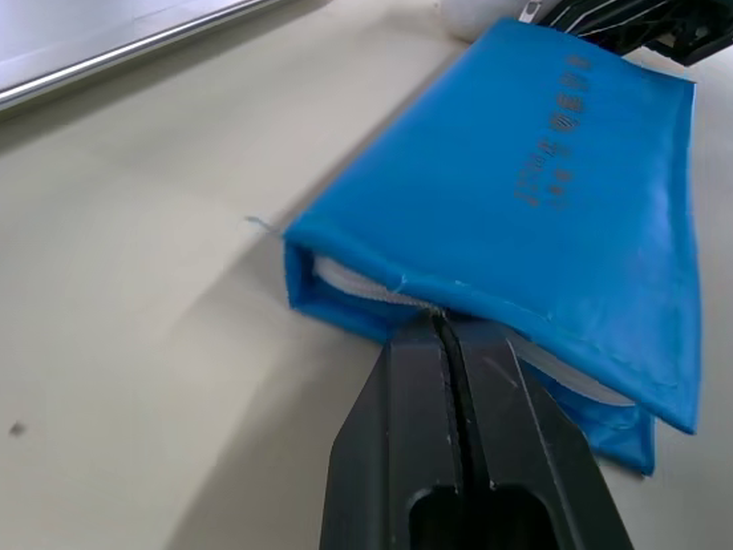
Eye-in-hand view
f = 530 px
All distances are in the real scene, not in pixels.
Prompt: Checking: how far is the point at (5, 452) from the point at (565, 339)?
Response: About 0.101 m.

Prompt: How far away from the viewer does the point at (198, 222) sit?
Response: About 0.140 m.

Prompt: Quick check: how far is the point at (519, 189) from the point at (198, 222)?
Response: About 0.083 m.

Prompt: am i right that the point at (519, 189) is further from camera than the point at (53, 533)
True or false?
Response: True.

